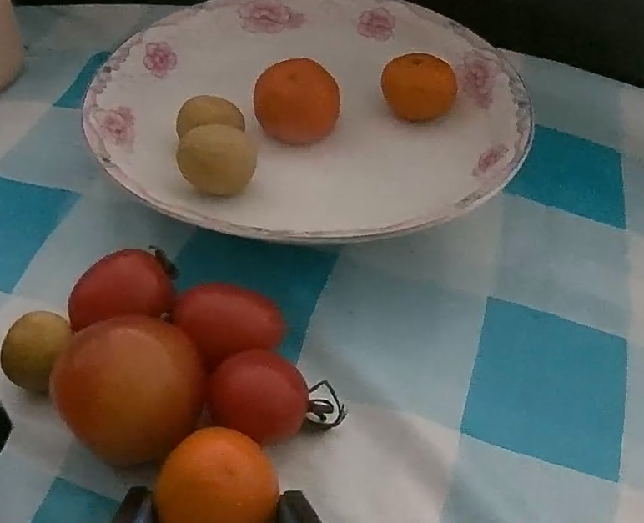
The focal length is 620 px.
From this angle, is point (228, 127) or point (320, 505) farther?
point (228, 127)

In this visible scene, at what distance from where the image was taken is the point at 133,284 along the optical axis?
0.602ft

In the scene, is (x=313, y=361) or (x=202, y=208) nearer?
(x=313, y=361)

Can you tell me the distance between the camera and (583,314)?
0.21 m

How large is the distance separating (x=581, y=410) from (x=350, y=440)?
7.7cm

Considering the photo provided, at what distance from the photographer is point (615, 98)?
293 millimetres

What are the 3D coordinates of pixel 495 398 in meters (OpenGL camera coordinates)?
(0.056, -0.041, -0.188)

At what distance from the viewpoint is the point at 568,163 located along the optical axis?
267mm

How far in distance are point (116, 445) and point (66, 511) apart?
3.2 centimetres

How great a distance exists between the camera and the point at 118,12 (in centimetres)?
35.5

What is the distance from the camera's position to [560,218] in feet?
0.80

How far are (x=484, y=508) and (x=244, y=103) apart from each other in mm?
196

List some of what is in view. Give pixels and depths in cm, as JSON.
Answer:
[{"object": "plate", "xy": [501, 174], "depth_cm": 21.0}, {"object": "loose mandarin", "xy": [218, 495], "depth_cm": 12.3}]

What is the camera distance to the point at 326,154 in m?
0.25

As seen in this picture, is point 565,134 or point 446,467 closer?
point 446,467

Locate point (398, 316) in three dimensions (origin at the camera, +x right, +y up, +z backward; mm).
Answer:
(26, -18, -208)

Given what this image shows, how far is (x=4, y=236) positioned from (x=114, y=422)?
0.407 ft

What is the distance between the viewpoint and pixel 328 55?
0.978ft
